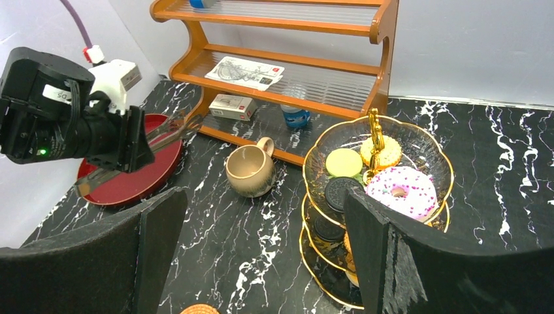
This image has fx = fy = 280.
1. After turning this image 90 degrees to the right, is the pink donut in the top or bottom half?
bottom
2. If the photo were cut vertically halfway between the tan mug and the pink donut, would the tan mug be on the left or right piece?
left
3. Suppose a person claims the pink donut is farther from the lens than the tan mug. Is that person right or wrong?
wrong
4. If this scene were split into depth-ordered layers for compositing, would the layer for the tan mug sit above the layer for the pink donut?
no
